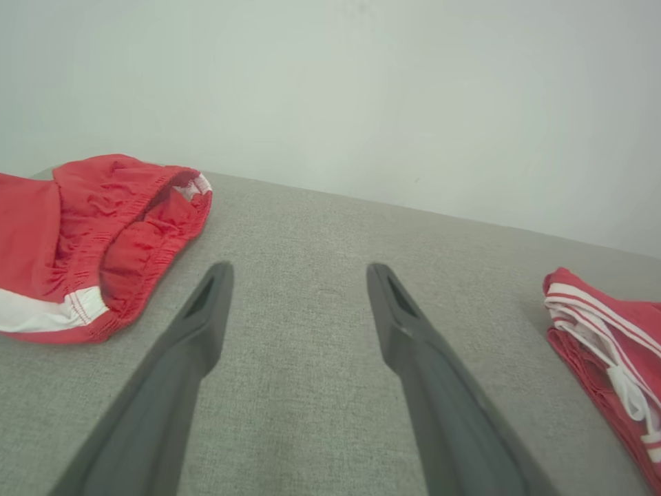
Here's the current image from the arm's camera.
farther from camera (the spot at (111, 255) vs the spot at (129, 180)): the spot at (129, 180)
more remote of the spot at (491, 248) and the spot at (174, 291): the spot at (491, 248)
shallower of the spot at (536, 230) and the spot at (368, 80): the spot at (368, 80)
the spot at (489, 171) distance from lens: 26 inches
true distance the spot at (368, 80) to the spot at (174, 291): 19 inches
true distance the spot at (129, 180) to the spot at (489, 171): 24 inches
